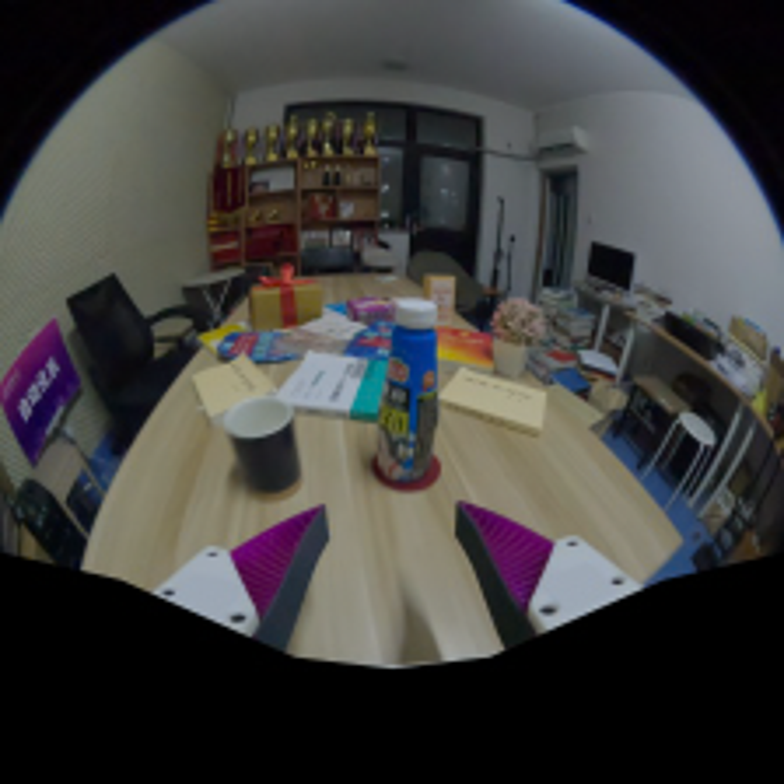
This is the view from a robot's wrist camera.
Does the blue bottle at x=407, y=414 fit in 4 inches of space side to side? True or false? True.
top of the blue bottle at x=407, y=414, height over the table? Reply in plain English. Measured up from the table, the highest point of the blue bottle at x=407, y=414 is at 8.2 inches.
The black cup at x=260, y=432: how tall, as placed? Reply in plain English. The black cup at x=260, y=432 rises 3.9 inches from the table.
